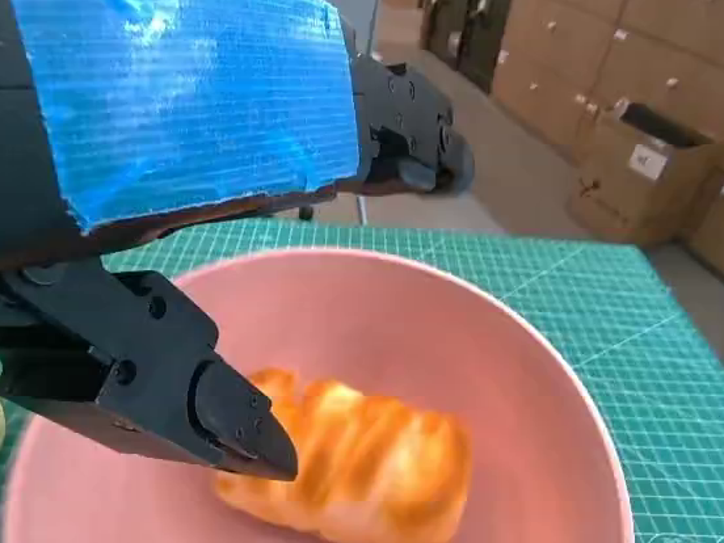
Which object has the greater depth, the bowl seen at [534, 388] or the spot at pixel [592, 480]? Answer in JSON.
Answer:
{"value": "bowl seen at [534, 388]"}
